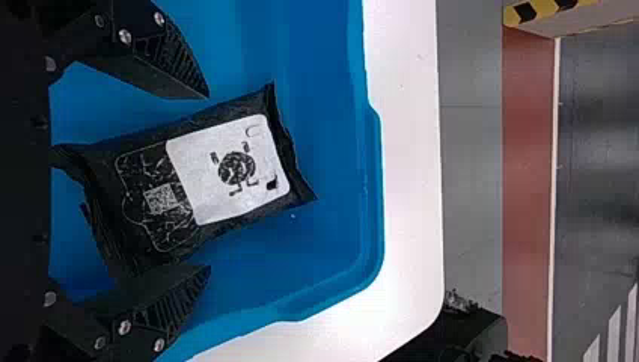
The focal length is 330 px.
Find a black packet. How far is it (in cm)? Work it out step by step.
Pixel: (183, 180)
Edge pixels: (85, 214), (293, 147)
Size in the image = sqrt((293 - 85)^2 + (214 - 147)^2) = 219 px
Actual size ≈ 12.8 cm
Depth = focal length * actual size / size in the image = 330 * 12.8 / 219 = 19.3 cm
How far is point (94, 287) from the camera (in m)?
0.193
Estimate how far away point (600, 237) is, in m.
3.649
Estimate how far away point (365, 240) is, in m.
0.234
